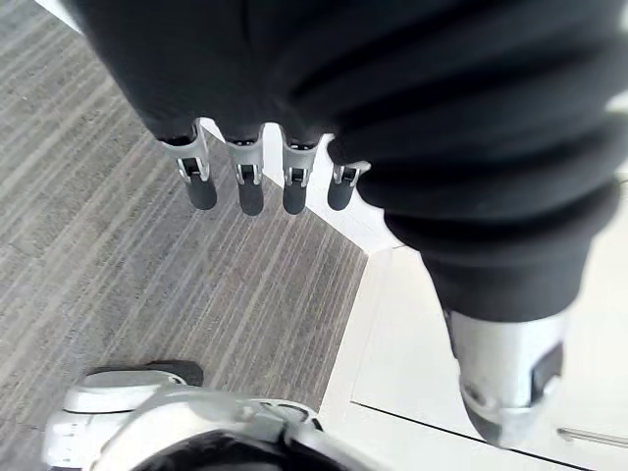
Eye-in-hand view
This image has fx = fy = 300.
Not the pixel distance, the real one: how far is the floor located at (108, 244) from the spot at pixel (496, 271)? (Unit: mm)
639 millimetres

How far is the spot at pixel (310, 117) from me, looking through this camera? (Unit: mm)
65 millimetres

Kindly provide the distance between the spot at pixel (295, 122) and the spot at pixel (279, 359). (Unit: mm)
664 millimetres

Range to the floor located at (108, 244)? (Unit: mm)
540 millimetres

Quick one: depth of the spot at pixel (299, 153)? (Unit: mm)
141 millimetres

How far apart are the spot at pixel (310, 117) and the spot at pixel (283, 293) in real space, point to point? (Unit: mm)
652 millimetres

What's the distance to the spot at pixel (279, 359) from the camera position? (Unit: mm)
663 millimetres

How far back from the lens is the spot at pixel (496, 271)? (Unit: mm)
65 millimetres

